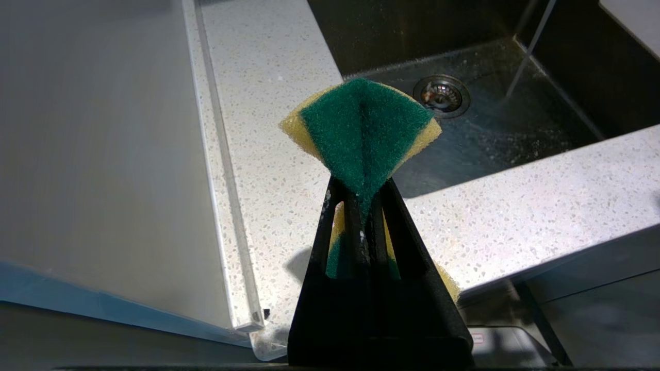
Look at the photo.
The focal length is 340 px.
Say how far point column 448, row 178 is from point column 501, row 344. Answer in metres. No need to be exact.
0.52 metres
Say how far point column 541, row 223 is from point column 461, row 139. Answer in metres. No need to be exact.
0.35 metres
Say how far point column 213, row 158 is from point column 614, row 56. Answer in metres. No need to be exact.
0.72 metres
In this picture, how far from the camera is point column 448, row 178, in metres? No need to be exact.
0.61 metres
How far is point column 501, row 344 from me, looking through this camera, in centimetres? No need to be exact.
84 centimetres
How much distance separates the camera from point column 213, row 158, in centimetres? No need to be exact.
32 centimetres
